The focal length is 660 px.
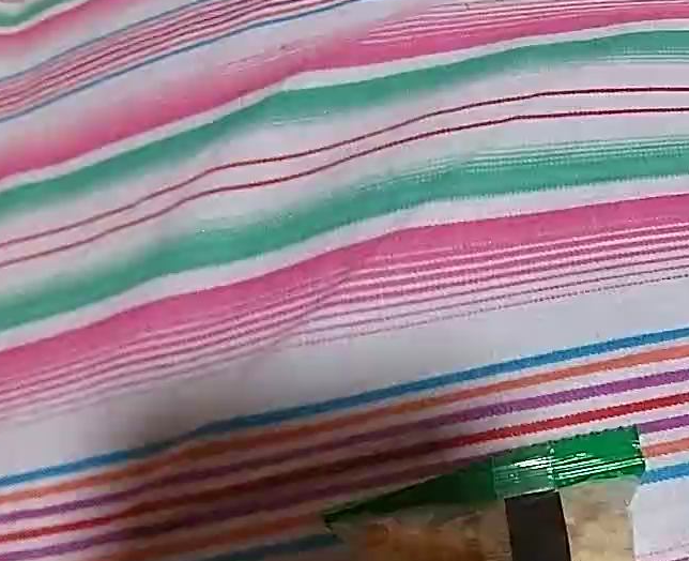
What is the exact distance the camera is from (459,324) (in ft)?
0.480

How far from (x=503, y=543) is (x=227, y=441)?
0.070 metres

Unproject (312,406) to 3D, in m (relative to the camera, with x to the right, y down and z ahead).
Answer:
(-0.007, 0.028, 0.145)

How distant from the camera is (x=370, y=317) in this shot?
15.3 centimetres

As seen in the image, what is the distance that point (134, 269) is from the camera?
181mm

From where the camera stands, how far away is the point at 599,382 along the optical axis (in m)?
0.131

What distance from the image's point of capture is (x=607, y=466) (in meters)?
0.105

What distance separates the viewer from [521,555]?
0.325 feet

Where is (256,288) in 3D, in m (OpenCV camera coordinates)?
(-0.022, 0.001, 0.166)

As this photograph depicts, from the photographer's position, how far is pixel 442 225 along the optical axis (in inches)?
6.35

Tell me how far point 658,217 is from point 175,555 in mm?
138

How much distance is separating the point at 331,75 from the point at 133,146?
0.067m

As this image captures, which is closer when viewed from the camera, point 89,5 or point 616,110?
point 616,110

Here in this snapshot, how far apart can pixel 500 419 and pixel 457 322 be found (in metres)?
0.025

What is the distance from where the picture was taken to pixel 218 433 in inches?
5.82

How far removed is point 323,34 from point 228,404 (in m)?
0.128

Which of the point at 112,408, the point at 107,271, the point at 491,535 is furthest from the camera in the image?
the point at 107,271

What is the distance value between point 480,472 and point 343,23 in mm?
163

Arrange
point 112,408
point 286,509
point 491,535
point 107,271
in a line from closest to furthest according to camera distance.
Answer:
point 491,535
point 286,509
point 112,408
point 107,271

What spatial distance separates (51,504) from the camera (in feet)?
0.495

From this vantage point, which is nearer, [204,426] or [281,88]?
[204,426]

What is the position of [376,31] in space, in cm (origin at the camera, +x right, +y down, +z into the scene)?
(0.6, -8.2, 20.7)
